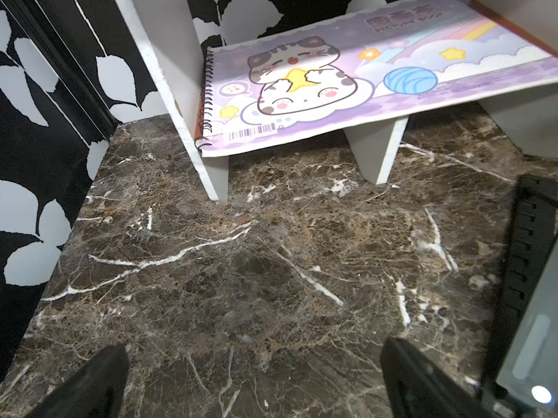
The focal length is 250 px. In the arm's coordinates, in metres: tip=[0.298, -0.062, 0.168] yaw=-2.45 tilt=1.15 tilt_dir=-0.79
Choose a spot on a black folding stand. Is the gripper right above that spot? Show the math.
Black folding stand: pixel (531, 267)
Going straight down, the gripper lands at: (281, 396)
Gap right in the picture: about 0.228 m
Gap up in the picture: about 0.083 m
Picture right, in the arm's axes = (cos(yaw), sin(yaw)) = (cos(-2.45), sin(-2.45)) = (-0.770, -0.638)
Picture up, in the arm's axes = (-sin(yaw), cos(yaw)) = (0.638, -0.770)
Move = gap right * picture right + gap up * picture up = 0.228 * (-0.770, -0.638) + 0.083 * (0.638, -0.770) = (-0.123, -0.209) m
Target = tip + move = (0.298, -0.062) + (-0.123, -0.209) = (0.175, -0.271) m
Distance to move = sqrt((-0.123)^2 + (-0.209)^2) = 0.243 m
Lined up (within 0.02 m)? 0.243 >= 0.02, so no
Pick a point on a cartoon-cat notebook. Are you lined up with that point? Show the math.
Cartoon-cat notebook: pixel (360, 84)
Going straight down, the gripper lands at: (281, 396)
Gap right in the picture: about 0.097 m
Gap up in the picture: about 0.199 m
Picture right, in the arm's axes = (cos(yaw), sin(yaw)) = (cos(-2.45), sin(-2.45)) = (-0.770, -0.638)
Picture up, in the arm's axes = (-sin(yaw), cos(yaw)) = (0.638, -0.770)
Move = gap right * picture right + gap up * picture up = 0.097 * (-0.770, -0.638) + 0.199 * (0.638, -0.770) = (0.052, -0.215) m
Target = tip + move = (0.298, -0.062) + (0.052, -0.215) = (0.350, -0.277) m
Distance to move = sqrt(0.052^2 + (-0.215)^2) = 0.221 m
Lined up (within 0.02 m)? 0.221 >= 0.02, so no
